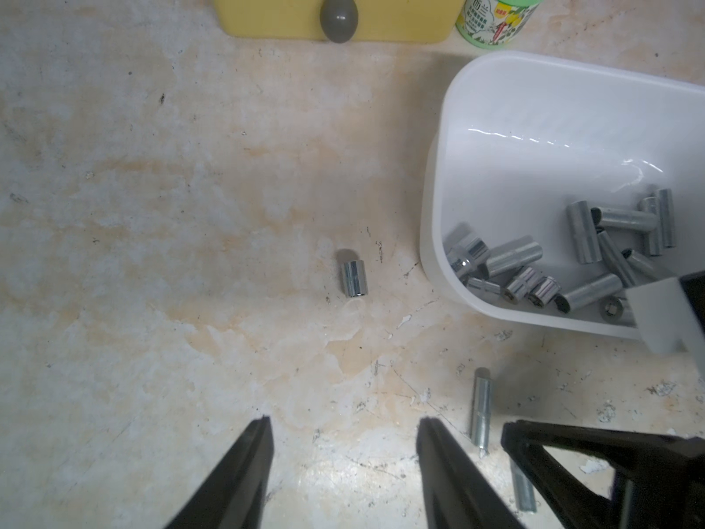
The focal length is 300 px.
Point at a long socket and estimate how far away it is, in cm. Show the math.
Pixel: (606, 285)
Opposite edges: (557, 306), (620, 279)
Apparent size = sqrt((620 - 557)^2 + (306 - 279)^2) = 69 px
Real size ≈ 5.4 cm
Distance from the camera = focal length * real size / apparent size = 300 * 5.4 / 69 = 23.5 cm
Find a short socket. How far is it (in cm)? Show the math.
Pixel: (547, 289)
Opposite edges: (533, 304), (556, 280)
Apparent size = sqrt((556 - 533)^2 + (304 - 280)^2) = 33 px
Real size ≈ 2.5 cm
Distance from the camera = focal length * real size / apparent size = 300 * 2.5 / 33 = 22.7 cm
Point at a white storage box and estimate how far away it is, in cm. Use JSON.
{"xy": [556, 133], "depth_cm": 25.0}
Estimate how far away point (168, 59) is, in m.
0.247
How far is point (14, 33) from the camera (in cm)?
24.2
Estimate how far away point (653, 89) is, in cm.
20.2
